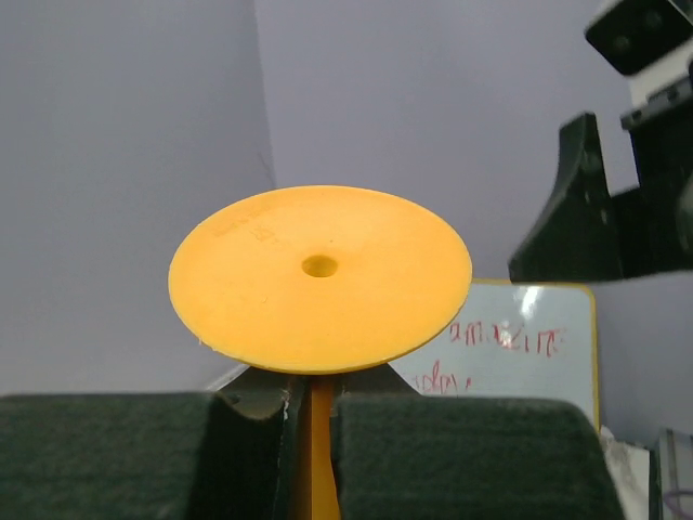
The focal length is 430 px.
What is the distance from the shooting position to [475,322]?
2.080 ft

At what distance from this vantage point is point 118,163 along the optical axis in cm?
62.1

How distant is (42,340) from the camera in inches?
22.72

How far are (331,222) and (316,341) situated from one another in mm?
43

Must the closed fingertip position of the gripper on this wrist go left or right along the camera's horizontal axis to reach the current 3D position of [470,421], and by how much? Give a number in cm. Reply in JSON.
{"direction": "right", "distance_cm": 1.6}

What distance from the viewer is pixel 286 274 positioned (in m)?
0.105

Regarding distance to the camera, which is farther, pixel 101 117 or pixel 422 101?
pixel 422 101

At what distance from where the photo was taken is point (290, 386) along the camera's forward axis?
0.271ft

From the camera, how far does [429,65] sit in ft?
2.144

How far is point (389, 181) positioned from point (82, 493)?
76.7 cm

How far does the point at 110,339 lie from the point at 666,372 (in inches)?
33.59

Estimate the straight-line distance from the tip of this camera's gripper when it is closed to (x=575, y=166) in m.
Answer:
0.174

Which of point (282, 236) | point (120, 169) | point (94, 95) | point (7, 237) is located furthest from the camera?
point (120, 169)

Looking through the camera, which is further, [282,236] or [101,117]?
[101,117]

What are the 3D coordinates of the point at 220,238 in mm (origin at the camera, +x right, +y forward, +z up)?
(-35, 114, 7)

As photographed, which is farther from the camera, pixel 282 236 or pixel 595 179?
pixel 595 179

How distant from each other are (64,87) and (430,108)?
1.700ft

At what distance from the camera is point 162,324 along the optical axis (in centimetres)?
73.6

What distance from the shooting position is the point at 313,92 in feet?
2.570

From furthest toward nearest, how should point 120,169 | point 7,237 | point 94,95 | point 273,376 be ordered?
point 120,169 > point 94,95 > point 7,237 > point 273,376

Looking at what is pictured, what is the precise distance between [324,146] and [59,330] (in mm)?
533

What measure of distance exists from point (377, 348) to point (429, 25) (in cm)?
66.9

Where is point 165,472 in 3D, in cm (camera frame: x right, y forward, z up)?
(-1.3, 3.0, -1.5)

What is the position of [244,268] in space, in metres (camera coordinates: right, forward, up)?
(-0.026, 0.106, -0.001)

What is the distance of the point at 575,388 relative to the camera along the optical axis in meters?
0.574

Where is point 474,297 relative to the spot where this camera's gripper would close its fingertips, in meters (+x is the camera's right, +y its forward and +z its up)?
(0.196, 0.496, -0.030)

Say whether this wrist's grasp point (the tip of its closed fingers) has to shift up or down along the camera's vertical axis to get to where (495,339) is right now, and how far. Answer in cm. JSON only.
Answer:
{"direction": "down", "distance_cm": 9.0}
